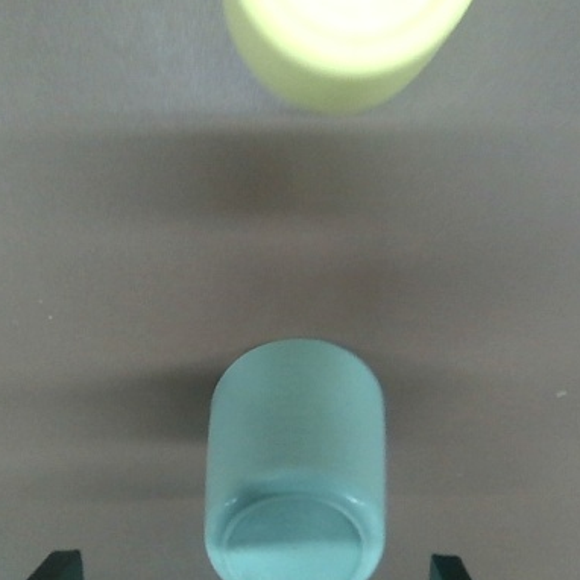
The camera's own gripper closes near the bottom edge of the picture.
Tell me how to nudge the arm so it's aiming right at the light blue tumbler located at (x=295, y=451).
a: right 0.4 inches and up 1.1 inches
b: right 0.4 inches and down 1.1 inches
a: right 0.4 inches and up 1.1 inches
